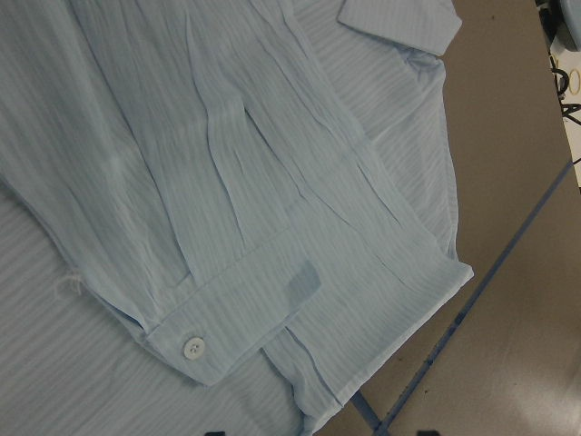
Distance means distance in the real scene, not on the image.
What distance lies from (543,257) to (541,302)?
0.056 metres

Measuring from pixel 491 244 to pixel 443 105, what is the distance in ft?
0.514

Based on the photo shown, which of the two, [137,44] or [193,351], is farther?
[193,351]

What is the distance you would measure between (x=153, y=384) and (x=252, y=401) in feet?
0.226

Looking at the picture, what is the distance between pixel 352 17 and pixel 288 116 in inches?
3.48

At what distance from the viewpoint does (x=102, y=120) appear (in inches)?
8.01

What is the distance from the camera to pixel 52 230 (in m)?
0.195

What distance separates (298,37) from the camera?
26.7 centimetres

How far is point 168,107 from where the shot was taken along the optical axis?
222 mm

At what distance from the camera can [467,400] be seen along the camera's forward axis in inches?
16.75

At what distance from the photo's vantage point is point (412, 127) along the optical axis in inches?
13.27

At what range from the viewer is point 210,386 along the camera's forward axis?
0.248 m

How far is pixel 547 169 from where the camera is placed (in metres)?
0.482

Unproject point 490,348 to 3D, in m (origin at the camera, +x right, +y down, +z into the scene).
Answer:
(0.210, 0.134, 0.443)

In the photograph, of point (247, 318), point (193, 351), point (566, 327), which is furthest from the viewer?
point (566, 327)

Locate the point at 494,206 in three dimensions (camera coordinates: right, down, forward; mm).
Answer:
(204, -14, 423)

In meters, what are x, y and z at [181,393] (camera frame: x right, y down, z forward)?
(-0.063, 0.099, 0.241)

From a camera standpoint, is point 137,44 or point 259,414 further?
point 259,414

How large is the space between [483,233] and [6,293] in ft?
1.281

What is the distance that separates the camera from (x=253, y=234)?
0.259 m

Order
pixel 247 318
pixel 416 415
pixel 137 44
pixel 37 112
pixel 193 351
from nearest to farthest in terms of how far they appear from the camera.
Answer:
1. pixel 37 112
2. pixel 137 44
3. pixel 193 351
4. pixel 247 318
5. pixel 416 415

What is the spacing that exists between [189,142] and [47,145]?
0.068 m

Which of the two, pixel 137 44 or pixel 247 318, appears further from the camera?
pixel 247 318
